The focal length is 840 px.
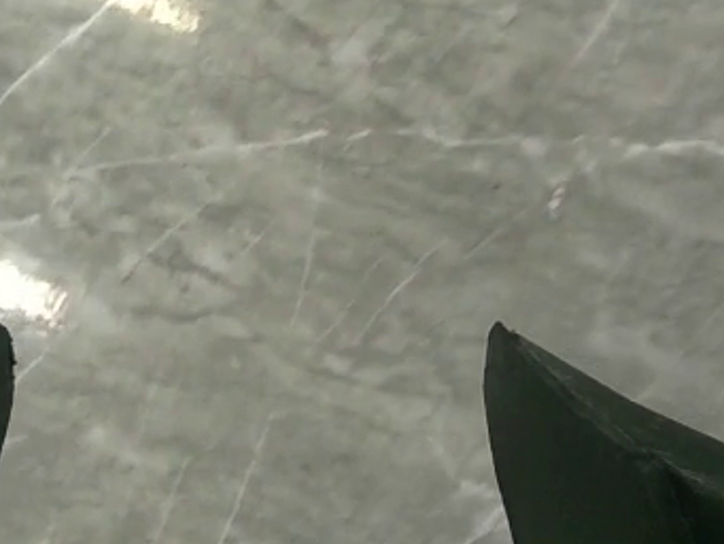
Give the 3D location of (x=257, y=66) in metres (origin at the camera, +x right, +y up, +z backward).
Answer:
(-0.036, 0.071, -0.287)

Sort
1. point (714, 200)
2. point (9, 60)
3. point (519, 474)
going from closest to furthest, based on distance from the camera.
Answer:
point (519, 474)
point (9, 60)
point (714, 200)

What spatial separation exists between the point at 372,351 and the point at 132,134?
0.114 metres

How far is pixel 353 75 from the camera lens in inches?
11.40

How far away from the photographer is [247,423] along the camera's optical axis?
30.0 centimetres

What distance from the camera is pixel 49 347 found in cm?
29.3

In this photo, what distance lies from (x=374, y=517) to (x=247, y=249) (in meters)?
0.107

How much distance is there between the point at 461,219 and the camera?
29.7 centimetres

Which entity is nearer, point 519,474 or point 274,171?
point 519,474

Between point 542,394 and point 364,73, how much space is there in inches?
7.59

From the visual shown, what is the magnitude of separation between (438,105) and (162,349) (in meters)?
0.130

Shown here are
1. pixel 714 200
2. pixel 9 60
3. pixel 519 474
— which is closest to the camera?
pixel 519 474

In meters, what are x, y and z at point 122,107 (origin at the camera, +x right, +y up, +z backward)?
(-0.084, 0.058, -0.286)

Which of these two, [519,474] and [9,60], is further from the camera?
[9,60]

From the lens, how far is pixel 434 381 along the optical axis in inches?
11.92

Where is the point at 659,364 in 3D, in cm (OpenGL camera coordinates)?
(10.4, -3.2, -30.7)

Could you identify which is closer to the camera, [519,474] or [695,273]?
[519,474]

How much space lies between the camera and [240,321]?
29.6 cm

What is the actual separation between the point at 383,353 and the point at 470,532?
7.3cm

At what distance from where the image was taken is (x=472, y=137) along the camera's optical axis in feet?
0.966

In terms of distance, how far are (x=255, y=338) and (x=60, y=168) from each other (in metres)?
0.092

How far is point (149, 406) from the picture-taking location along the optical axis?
297 millimetres

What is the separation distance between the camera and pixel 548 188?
298mm
